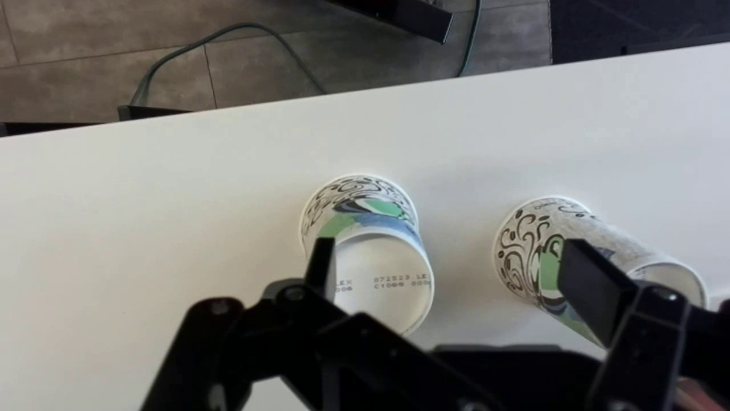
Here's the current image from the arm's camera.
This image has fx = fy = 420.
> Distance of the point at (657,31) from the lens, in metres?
1.140 metres.
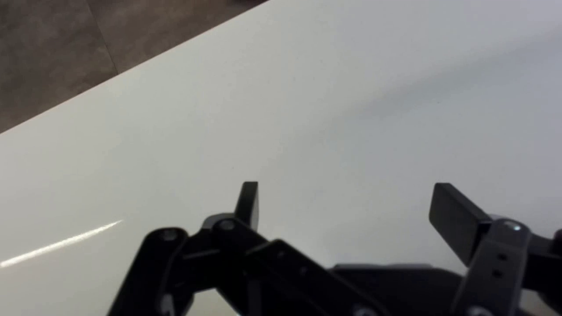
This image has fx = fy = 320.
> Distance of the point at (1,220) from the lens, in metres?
0.342 metres.
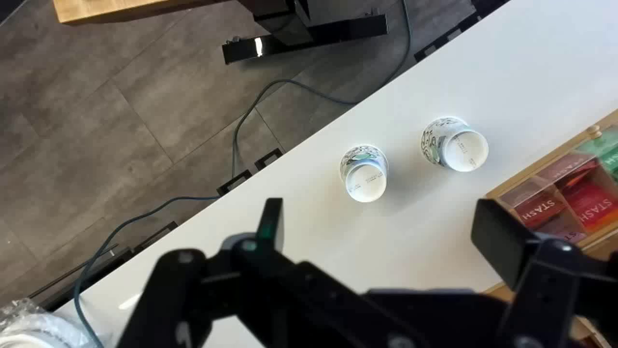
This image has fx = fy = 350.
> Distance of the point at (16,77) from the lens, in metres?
1.624 metres.
